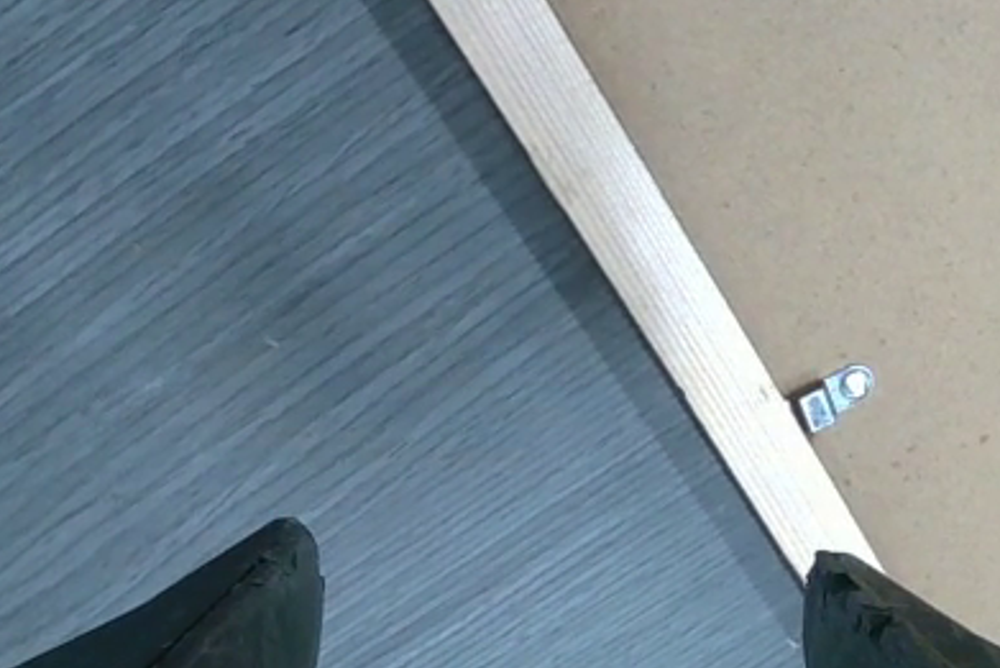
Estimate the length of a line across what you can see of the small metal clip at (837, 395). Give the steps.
Physical size ≈ 1.6 cm
Edges: (802, 417), (872, 375)
Size in pixels = sqrt((872 - 802)^2 + (417 - 375)^2) = 82 px
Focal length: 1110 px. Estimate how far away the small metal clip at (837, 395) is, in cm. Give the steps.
Distance = focal length * physical size / size in pixels = 1110 * 1.6 / 82 = 21.7 cm
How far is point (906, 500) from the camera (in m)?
0.23
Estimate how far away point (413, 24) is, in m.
0.18
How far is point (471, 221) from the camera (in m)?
0.19
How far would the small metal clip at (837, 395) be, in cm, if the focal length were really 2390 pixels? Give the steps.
Distance = focal length * physical size / size in pixels = 2390 * 1.6 / 82 = 46.6 cm
